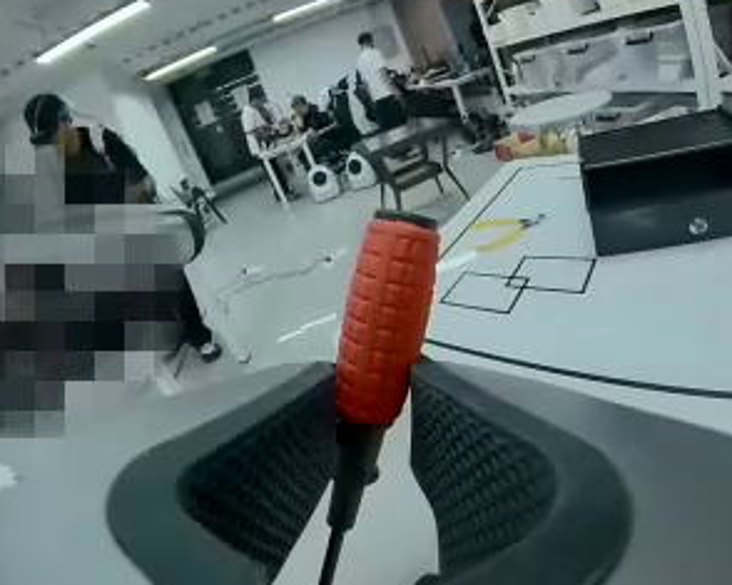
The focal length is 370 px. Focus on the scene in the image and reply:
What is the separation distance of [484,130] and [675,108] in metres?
2.148

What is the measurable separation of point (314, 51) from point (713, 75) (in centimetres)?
527.5

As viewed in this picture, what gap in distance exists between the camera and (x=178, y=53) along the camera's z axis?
4.684m

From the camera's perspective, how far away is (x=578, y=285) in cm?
40.4

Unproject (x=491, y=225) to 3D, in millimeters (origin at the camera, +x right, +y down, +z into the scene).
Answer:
(207, -104, 597)

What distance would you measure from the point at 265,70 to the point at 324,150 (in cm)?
181.1

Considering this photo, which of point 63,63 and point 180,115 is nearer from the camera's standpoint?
point 63,63

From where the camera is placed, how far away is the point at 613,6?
1392mm

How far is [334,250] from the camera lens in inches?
114.45

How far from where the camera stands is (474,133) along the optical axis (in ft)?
11.887

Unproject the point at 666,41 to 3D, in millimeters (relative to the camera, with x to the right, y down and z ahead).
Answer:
(1466, -1100, 1226)

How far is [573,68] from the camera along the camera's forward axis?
6.257 ft

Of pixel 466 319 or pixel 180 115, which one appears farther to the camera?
pixel 180 115

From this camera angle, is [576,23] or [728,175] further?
[576,23]

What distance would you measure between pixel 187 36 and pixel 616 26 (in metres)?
5.727

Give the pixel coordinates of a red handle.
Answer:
[382,312]

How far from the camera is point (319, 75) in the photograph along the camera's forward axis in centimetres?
503.5

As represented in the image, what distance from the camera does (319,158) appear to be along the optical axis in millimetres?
4697
